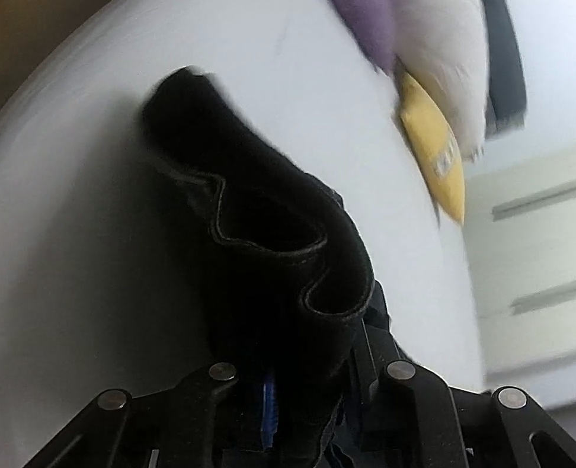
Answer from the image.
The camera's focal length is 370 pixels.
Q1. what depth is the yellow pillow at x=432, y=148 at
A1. around 104.6 cm

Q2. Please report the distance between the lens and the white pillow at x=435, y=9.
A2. around 105.3 cm

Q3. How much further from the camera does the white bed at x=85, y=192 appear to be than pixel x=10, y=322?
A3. around 5.5 cm

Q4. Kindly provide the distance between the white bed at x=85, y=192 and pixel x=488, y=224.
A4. around 327.9 cm

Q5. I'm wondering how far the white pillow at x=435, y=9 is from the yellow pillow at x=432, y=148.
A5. around 55.0 cm

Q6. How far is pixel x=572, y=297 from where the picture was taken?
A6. around 253.1 cm

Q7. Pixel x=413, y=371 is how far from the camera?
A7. around 7.7 cm

